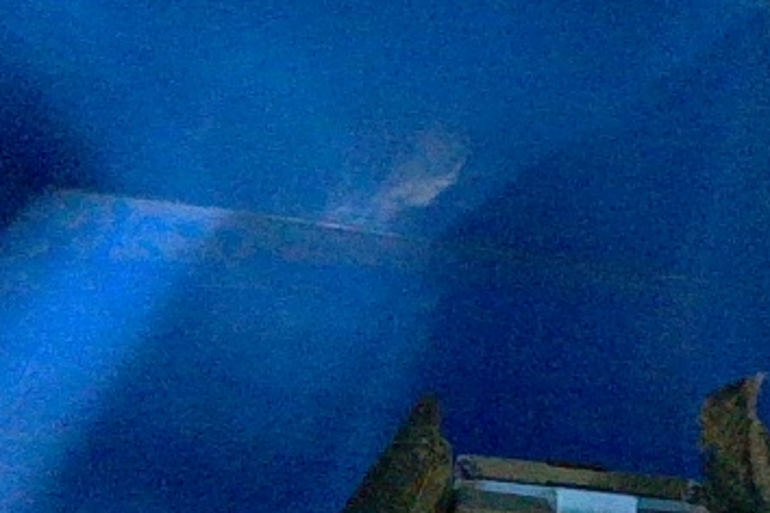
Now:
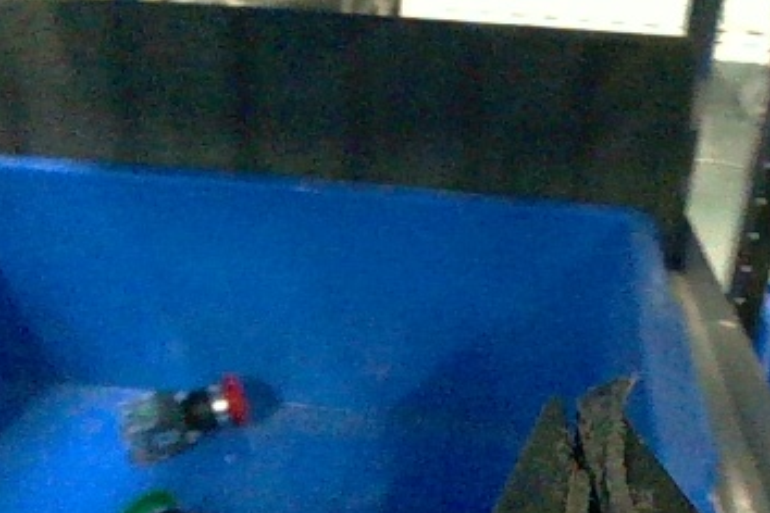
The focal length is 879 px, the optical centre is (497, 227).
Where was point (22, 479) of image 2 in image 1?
[5, 307]
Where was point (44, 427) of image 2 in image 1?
[33, 242]
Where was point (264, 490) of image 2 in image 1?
[284, 333]
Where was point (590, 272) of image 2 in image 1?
[705, 78]
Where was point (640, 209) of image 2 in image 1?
out of view
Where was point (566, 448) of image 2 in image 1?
on the gripper
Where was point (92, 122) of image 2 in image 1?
out of view
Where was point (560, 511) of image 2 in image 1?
on the gripper
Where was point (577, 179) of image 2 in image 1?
out of view
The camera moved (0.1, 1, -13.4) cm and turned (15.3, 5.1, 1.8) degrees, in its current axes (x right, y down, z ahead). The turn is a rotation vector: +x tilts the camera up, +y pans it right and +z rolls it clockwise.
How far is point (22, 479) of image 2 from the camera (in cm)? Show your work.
In image 1: (5, 307)
Lens distortion: small
With the camera's turn undone = (5, 307) rotated by (-15.3, -5.1, -1.8) degrees = (-135, 588)
Disparity in x = -135 - 22 = -157 px
Pixels from centre = -135 - 497 = -632 px
Depth = (focal length * move right - pixels from centre * move ahead) / disparity = (879 * 0.1 - (-632) * (-13.4)) / (-157) = (87.9 - 8468.8) / (-157) = -8380.9 / (-157) = 53.4 cm
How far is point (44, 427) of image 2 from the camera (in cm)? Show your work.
In image 1: (33, 242)
Lens distortion: small
With the camera's turn undone = (33, 242) rotated by (-15.3, -5.1, -1.8) degrees = (-92, 509)
Disparity in x = -92 - 44 = -136 px
Pixels from centre = -92 - 497 = -589 px
Depth = (focal length * move right - pixels from centre * move ahead) / disparity = (879 * 0.1 - (-589) * (-13.4)) / (-136) = (87.9 - 7892.6) / (-136) = -7804.7 / (-136) = 57.4 cm
